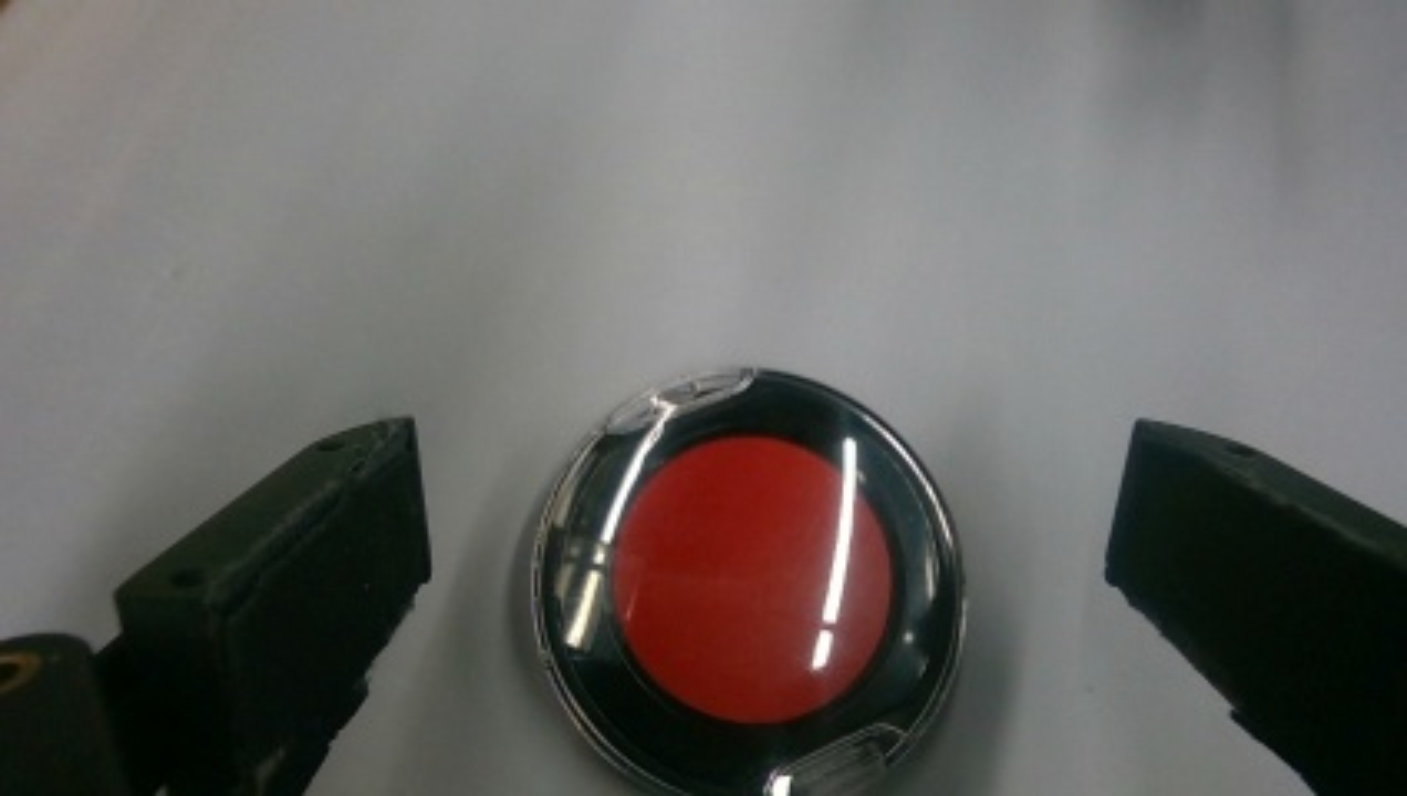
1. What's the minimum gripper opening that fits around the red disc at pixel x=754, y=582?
4.0 centimetres
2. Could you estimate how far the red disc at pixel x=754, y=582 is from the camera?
10.4 centimetres
